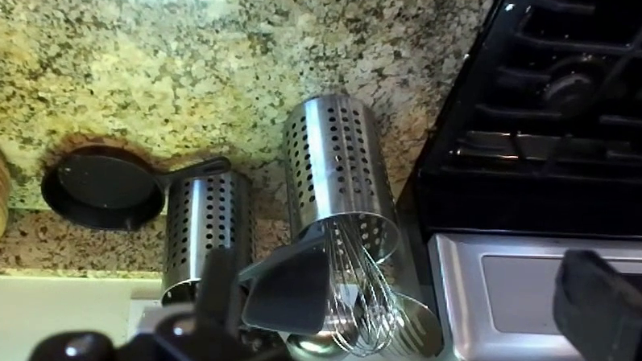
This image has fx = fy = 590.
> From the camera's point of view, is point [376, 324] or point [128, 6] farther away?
point [376, 324]
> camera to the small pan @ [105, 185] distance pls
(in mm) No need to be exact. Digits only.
789
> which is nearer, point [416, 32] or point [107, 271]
point [416, 32]
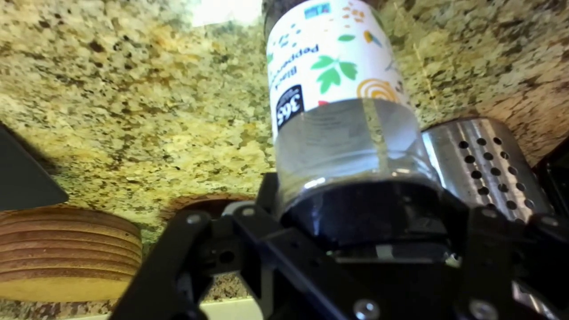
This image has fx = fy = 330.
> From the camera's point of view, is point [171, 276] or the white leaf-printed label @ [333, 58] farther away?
white leaf-printed label @ [333, 58]
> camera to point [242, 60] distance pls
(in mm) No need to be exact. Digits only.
226
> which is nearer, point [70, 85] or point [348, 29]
point [348, 29]
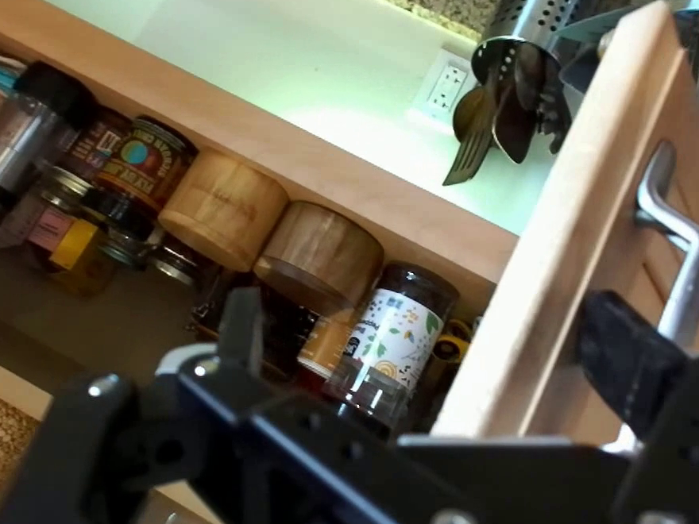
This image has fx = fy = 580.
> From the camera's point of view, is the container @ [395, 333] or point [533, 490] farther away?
container @ [395, 333]
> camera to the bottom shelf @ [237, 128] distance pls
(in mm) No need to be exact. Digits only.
442
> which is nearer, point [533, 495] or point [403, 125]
point [533, 495]
